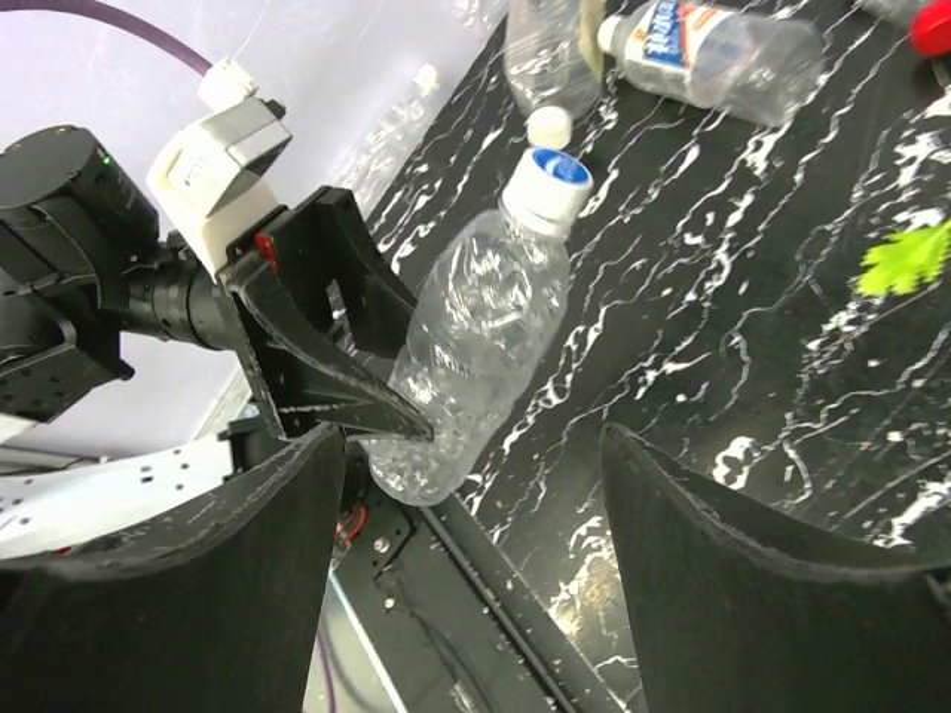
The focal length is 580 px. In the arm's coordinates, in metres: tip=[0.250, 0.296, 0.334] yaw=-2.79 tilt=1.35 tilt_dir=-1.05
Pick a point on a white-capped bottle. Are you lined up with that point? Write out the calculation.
White-capped bottle: pixel (748, 66)
Spot straight below the gripper: (761, 548)
Gap right in the picture ≈ 0.071 m (as if seen from straight overhead; perspective puts the point's pixel left of the landing spot)
Gap up in the picture ≈ 0.325 m
Picture right, in the arm's axes = (cos(yaw), sin(yaw)) = (cos(-2.79), sin(-2.79)) = (-0.939, -0.344)
Picture up, in the arm's axes = (-sin(yaw), cos(yaw)) = (0.344, -0.939)
Move = gap right × picture right + gap up × picture up = 0.071 × (-0.939, -0.344) + 0.325 × (0.344, -0.939) = (0.045, -0.330) m
Target = tip + move = (0.250, 0.296) + (0.045, -0.330) = (0.295, -0.034) m
Distance to move = √(0.045² + (-0.330)²) = 0.333 m
Lined up (within 0.02 m)? 0.333 ≥ 0.02, so no
